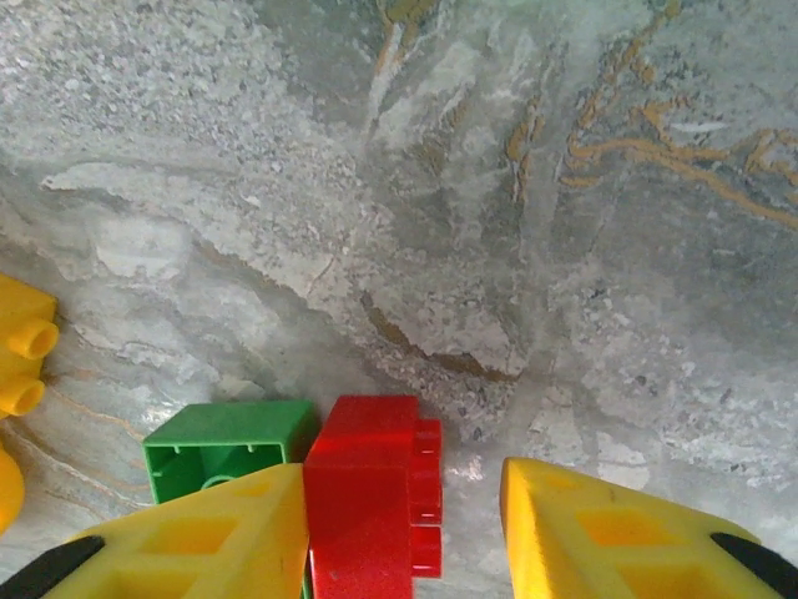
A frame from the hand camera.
**Question:** Which way and how far, horizontally and vertically, to line the fingers up with the green lego near (225, 443)?
**Answer:** left: 37 millimetres, up: 2 millimetres

**Question:** How far does the red lego near (368, 493) sit to either side of the jaws?
**Answer:** left: 7 millimetres

**Question:** Going 20 millimetres along the direction the fingers point: short of the green lego near (225, 443) still? Reply YES or NO.
**Answer:** NO

